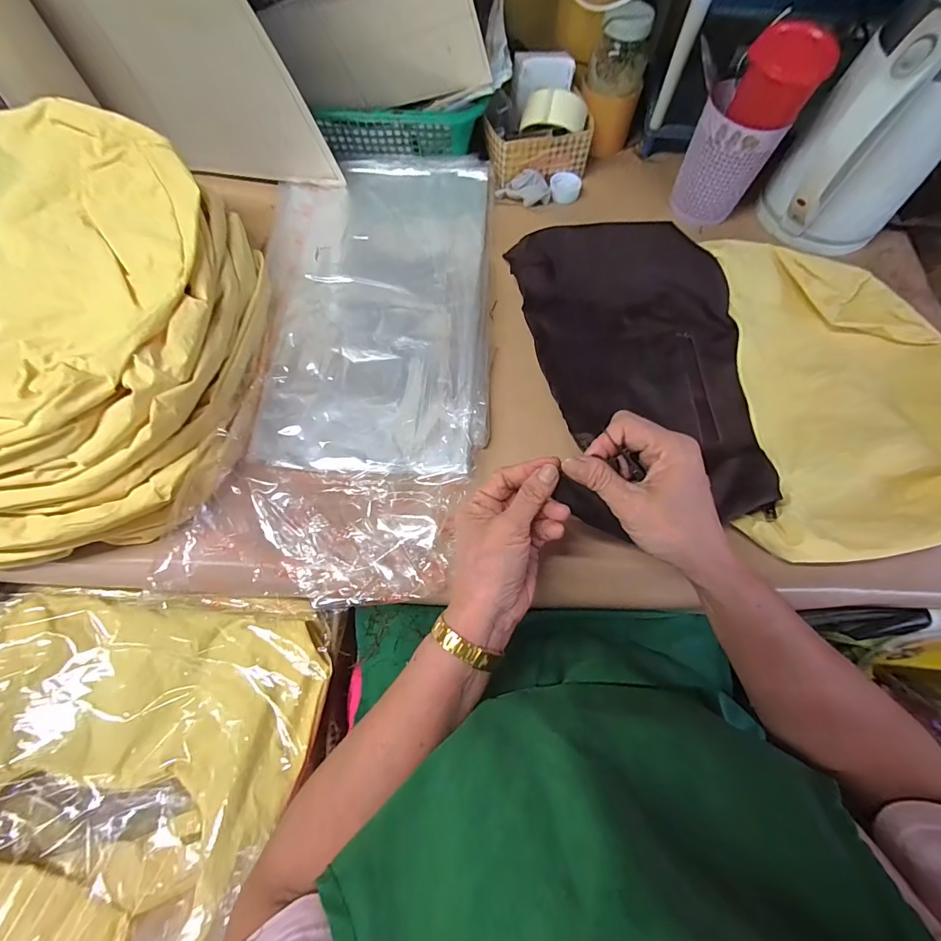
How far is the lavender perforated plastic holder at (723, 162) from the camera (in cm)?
51.6
